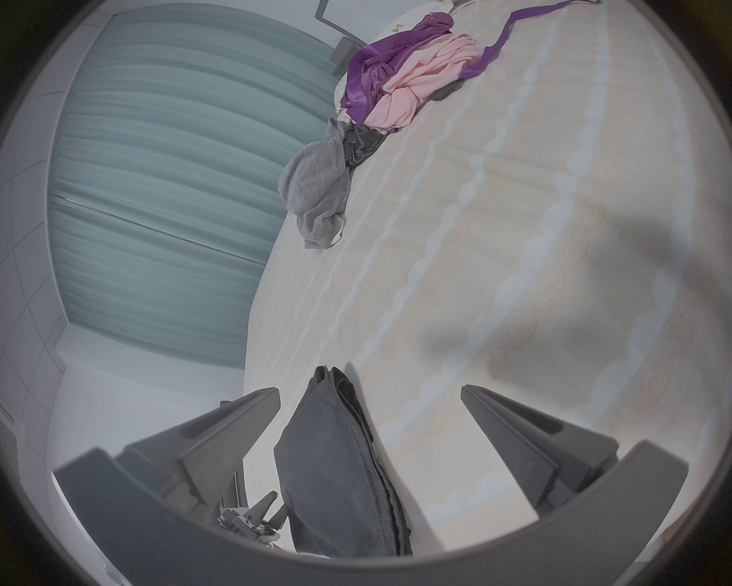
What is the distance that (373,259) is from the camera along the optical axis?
23.1 centimetres

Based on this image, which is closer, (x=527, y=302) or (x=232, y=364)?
(x=527, y=302)

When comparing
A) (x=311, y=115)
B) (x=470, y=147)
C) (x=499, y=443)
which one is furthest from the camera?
(x=311, y=115)

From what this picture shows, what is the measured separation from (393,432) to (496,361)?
0.342ft

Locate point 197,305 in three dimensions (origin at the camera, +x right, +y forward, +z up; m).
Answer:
(-1.619, 1.541, -0.114)

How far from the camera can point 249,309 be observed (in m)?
1.79

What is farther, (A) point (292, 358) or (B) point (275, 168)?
(B) point (275, 168)

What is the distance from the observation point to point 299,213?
324 mm

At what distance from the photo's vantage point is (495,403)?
6.3cm

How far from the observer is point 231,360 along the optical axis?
6.939 feet

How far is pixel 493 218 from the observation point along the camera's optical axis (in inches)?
4.84

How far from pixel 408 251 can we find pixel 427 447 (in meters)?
0.17

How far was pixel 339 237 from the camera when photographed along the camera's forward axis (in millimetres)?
327

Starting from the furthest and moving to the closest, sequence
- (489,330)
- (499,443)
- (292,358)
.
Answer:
(292,358) → (489,330) → (499,443)

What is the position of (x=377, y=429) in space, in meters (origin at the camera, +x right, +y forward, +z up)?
(0.011, 0.160, -0.124)

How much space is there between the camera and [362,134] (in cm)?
31.8

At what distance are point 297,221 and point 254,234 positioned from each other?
132.5 centimetres

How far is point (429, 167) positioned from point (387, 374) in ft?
0.71

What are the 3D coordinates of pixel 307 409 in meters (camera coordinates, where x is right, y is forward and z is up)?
(-0.076, 0.232, -0.153)

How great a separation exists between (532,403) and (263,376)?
669 millimetres

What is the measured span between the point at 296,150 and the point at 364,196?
4.225 feet

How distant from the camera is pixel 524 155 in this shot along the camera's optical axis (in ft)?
0.34

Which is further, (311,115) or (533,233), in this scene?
(311,115)
